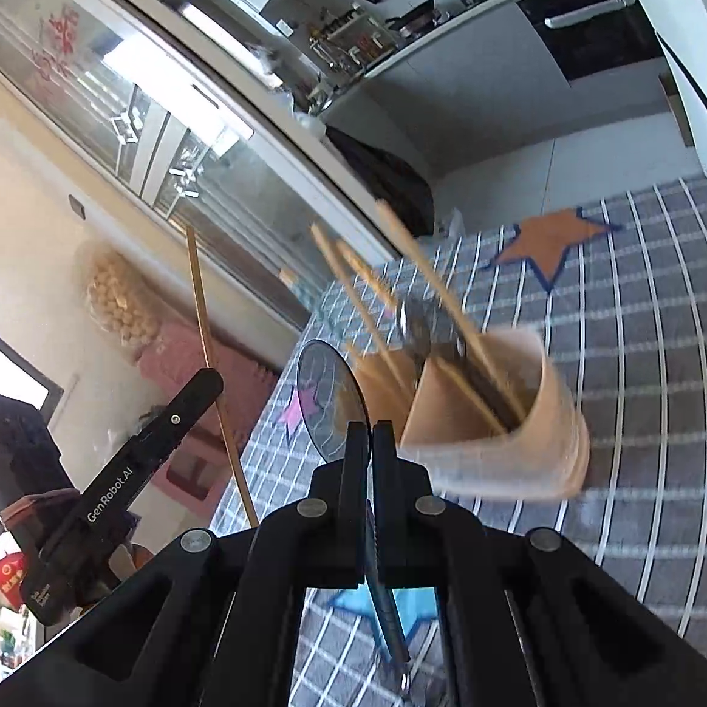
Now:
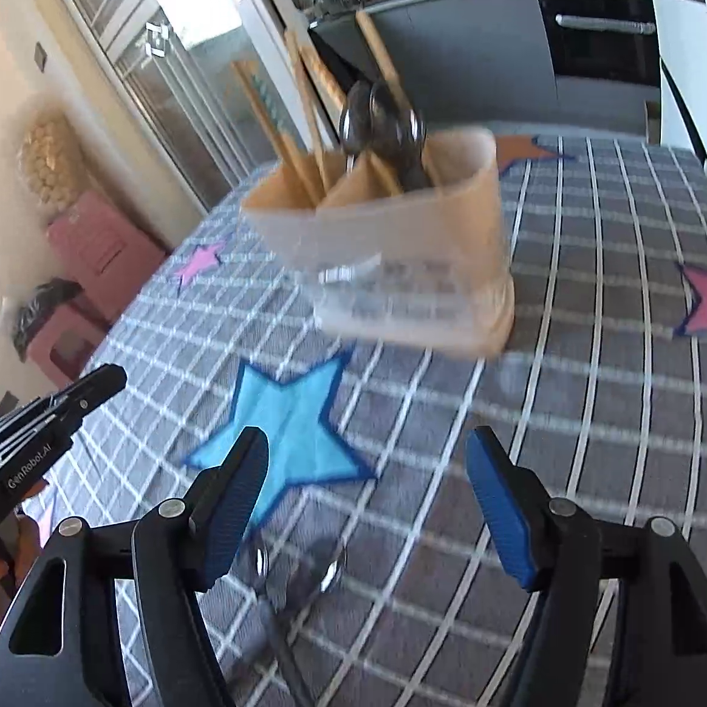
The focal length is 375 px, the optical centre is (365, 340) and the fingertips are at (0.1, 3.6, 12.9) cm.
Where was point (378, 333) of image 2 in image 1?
[476, 492]
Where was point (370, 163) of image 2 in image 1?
[438, 366]
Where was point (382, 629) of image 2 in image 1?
out of view
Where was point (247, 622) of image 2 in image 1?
out of view
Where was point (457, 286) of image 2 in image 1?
[537, 461]
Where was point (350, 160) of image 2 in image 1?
[418, 364]
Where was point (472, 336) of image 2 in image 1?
[554, 488]
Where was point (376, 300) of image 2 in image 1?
[471, 468]
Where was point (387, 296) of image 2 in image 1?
[480, 465]
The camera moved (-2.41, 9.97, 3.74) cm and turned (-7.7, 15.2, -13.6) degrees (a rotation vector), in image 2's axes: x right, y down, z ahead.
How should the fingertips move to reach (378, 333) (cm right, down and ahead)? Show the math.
In image 1: (476, 492)
Lens distortion: too large to triangulate
Depth by eye: about 27.2 cm
Right of the camera = (x - centre x) * depth / focal length = (378 - 365) * 27.2 / 375 = 0.9 cm
Down from the camera = (y - centre y) * depth / focal length = (333 - 340) * 27.2 / 375 = -0.5 cm
From the fingertips = (right, down, depth) - fingertips = (0.9, -0.5, 27.2) - (0.1, 3.6, 12.9) = (0.8, -4.1, 14.3) cm
Between the fingers? no
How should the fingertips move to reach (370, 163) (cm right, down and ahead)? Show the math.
In image 1: (438, 366)
Lens distortion: too large to triangulate
Depth by eye: about 22.1 cm
Right of the camera: about 0.3 cm
Down from the camera: about -11.4 cm
From the fingertips = (right, down, depth) - fingertips = (0.3, -11.4, 22.1) - (0.1, 3.6, 12.9) = (0.2, -15.0, 9.2) cm
Between the fingers? no
